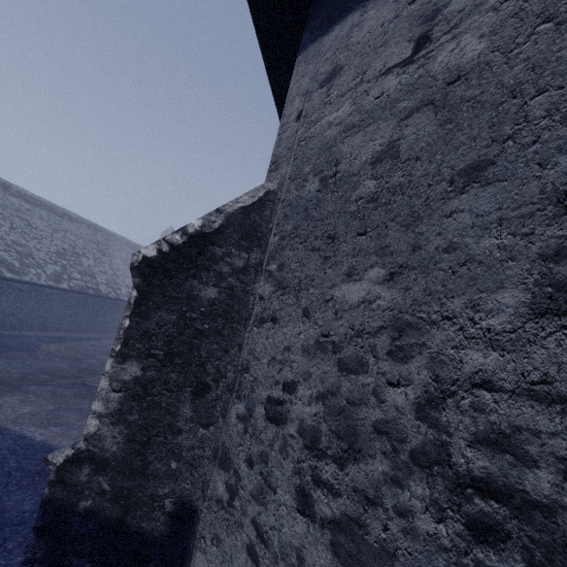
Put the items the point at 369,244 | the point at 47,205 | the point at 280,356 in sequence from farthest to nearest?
the point at 47,205 > the point at 280,356 > the point at 369,244

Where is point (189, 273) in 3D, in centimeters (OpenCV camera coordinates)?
(-87, -9, 288)

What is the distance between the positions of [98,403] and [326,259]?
7.62ft

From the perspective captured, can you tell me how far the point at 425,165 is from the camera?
1.86m

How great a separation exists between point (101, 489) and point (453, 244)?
329cm

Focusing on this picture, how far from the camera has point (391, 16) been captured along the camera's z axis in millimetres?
2474

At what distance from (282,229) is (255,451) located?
6.05 feet

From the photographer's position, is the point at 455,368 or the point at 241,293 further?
the point at 241,293

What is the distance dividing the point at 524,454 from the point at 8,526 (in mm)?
6596

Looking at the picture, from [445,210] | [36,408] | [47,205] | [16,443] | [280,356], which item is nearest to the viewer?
[445,210]

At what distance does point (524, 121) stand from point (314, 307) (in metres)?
1.51

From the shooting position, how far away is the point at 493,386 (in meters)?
1.29

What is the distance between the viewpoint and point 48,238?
72.2 ft

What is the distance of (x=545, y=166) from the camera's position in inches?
54.5

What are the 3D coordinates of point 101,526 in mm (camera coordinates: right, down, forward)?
(-1551, 2074, 2574)

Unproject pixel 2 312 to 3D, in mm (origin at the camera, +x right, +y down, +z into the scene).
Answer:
(-15266, 1581, 16830)

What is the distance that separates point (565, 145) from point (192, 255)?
260 cm

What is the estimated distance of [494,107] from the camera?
5.37 feet

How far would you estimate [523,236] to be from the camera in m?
1.37

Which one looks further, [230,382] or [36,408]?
[36,408]

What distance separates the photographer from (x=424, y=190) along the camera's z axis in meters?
1.81

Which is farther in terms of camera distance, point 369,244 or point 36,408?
point 36,408

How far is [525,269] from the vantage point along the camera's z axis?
1.33 meters
